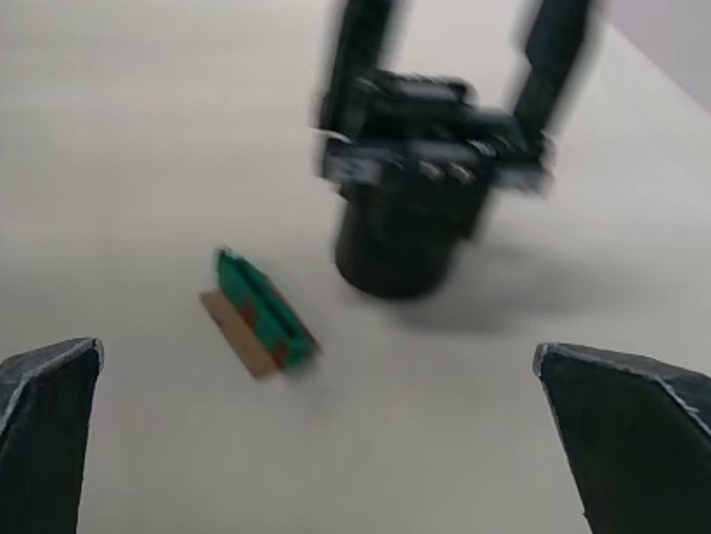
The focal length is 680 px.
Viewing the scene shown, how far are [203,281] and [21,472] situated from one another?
0.171m

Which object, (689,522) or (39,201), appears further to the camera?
(39,201)

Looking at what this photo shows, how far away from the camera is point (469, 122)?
225 millimetres

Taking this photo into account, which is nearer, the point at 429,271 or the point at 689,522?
the point at 689,522

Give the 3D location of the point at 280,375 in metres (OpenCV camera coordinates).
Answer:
(-0.023, 0.034, 0.210)

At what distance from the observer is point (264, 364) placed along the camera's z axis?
21.2cm

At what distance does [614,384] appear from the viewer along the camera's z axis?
0.087 metres

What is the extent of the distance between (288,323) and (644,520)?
14.6 centimetres

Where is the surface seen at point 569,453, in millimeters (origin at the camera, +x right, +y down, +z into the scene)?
(30, 26, 98)

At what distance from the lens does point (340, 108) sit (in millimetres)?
211

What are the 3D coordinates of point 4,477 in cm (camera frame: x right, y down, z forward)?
(-3.3, 2.0, 6.2)

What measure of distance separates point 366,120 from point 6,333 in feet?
0.438

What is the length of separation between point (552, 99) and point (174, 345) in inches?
5.47

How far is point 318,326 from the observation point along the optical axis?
227 millimetres

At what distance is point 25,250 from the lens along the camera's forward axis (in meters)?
0.237

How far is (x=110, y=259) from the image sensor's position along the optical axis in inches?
9.32

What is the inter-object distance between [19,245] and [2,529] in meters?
0.201

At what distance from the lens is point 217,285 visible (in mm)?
234

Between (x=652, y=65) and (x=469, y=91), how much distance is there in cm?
22.0

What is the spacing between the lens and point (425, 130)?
8.77 inches
